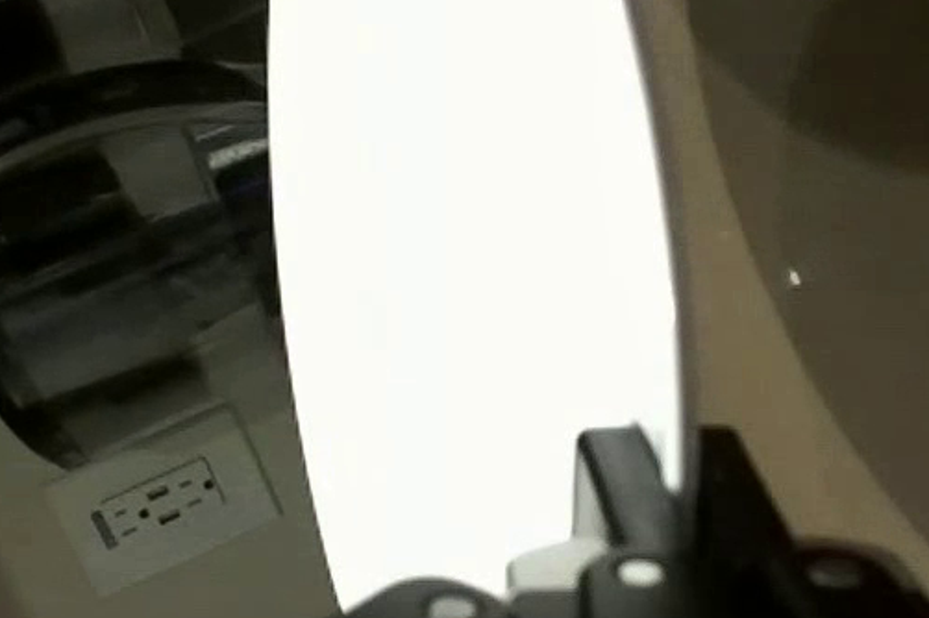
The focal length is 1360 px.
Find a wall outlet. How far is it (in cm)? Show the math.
Location: (158, 502)
Endpoints: (73, 540), (256, 461)
Span in the image = √((256 − 73)² + (540 − 461)²) = 199 px
Real span ≈ 12.0 cm
Depth = focal length × real span / span in the image = 1360 × 12.0 / 199 = 82.0 cm
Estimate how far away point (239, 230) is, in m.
0.64
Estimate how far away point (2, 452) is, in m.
0.80
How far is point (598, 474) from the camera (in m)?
0.16
